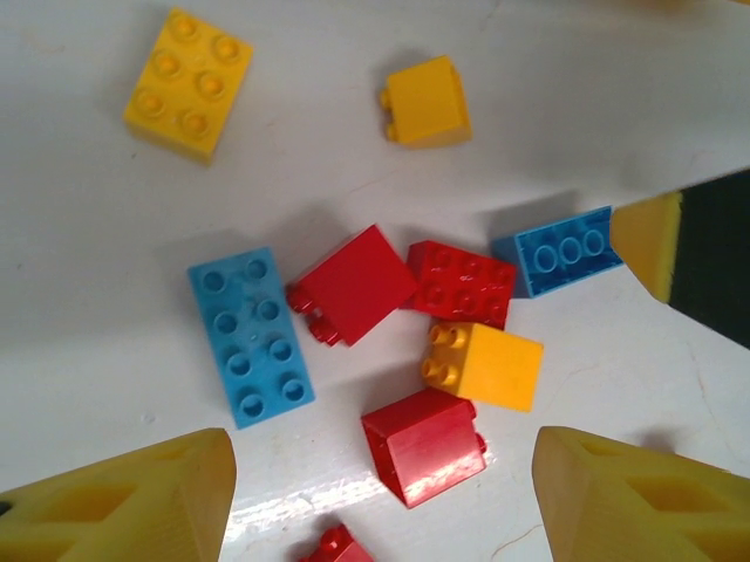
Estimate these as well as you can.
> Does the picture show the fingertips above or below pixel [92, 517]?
above
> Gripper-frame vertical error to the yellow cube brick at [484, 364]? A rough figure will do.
down by 2 inches
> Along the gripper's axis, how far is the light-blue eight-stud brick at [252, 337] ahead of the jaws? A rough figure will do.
3 inches
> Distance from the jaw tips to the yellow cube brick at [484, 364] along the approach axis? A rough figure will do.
4 inches
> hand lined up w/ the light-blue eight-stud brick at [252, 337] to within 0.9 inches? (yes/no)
no
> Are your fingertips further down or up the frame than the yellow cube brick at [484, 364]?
down
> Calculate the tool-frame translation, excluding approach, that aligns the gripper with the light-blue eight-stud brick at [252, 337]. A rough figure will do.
left by 2 inches and down by 1 inch
